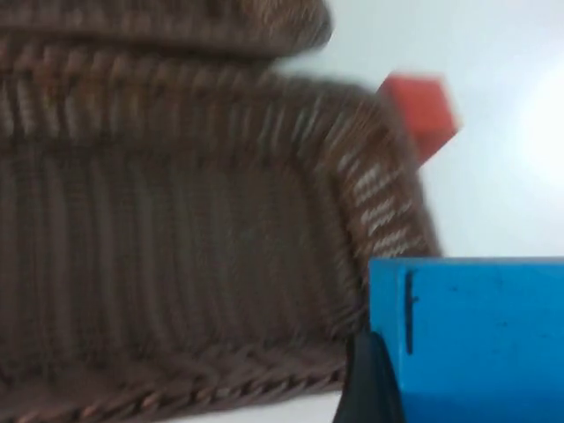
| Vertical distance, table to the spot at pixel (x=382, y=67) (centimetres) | 0.0 |
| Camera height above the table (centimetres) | 30.6 |
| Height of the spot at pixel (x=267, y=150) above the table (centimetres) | 2.4 |
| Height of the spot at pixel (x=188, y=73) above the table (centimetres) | 6.5 |
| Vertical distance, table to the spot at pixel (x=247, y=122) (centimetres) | 4.5 |
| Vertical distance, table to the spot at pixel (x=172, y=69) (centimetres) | 6.6 |
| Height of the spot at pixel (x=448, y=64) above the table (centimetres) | 0.0 |
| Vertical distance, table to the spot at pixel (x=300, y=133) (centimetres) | 4.0 |
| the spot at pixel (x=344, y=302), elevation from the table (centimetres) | 1.7 |
